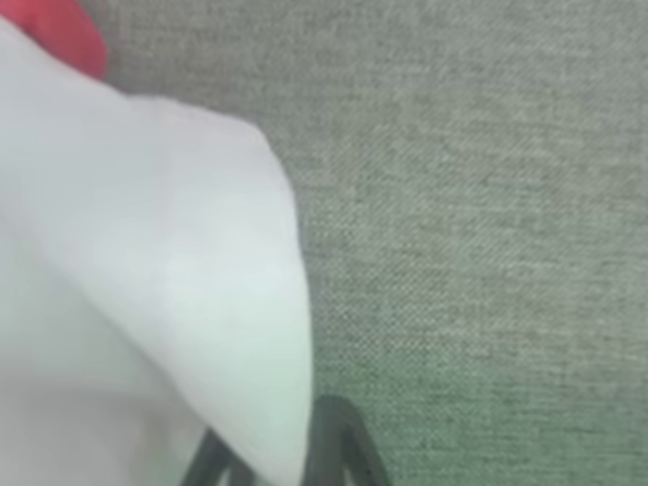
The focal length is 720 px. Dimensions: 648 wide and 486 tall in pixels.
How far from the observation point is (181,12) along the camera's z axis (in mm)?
115

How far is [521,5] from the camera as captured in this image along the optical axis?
12.4 cm

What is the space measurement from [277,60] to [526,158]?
0.143ft

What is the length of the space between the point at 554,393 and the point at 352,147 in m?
0.051

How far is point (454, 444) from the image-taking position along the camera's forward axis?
0.373ft

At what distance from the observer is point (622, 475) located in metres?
0.117

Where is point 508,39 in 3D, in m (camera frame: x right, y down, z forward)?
(0.030, -0.033, 0.123)

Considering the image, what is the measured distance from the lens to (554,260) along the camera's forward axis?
119mm

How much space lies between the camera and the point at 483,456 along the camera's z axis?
114mm

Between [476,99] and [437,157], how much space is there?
0.012 meters

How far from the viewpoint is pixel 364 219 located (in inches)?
4.52

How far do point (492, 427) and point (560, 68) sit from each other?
2.36 inches

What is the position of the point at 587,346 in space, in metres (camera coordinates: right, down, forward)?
(0.042, 0.017, 0.118)

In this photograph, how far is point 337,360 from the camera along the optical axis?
11.1cm

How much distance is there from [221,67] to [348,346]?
49 millimetres

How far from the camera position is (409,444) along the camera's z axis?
0.112m

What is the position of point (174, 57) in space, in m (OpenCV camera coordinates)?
(-0.024, -0.029, 0.114)
